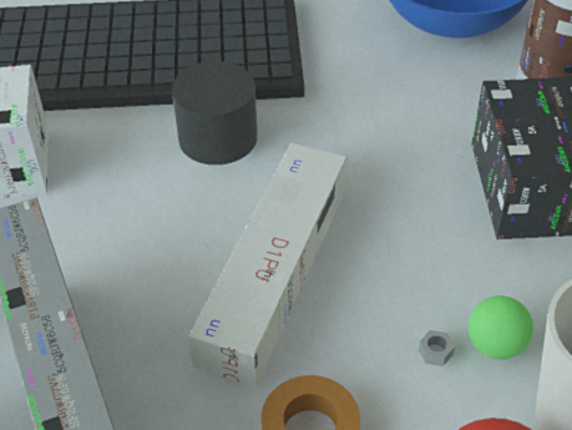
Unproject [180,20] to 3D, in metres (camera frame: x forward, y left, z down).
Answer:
(0.823, 0.091, -0.167)

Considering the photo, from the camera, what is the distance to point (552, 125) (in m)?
0.658

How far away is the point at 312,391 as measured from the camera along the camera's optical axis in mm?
571

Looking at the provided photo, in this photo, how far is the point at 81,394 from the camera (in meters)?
0.489

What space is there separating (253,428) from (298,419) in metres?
0.028

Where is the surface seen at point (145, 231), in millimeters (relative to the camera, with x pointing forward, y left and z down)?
(684, 101, 12)

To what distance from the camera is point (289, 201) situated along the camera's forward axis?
0.653 meters

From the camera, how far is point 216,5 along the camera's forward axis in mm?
837

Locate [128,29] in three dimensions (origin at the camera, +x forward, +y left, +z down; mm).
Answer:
(816, 134, -158)

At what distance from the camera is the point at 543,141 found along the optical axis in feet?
2.124

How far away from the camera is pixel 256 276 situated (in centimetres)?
61.0

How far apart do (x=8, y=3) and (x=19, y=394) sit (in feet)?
1.386

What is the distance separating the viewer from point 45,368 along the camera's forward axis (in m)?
0.500

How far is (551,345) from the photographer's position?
0.498 meters
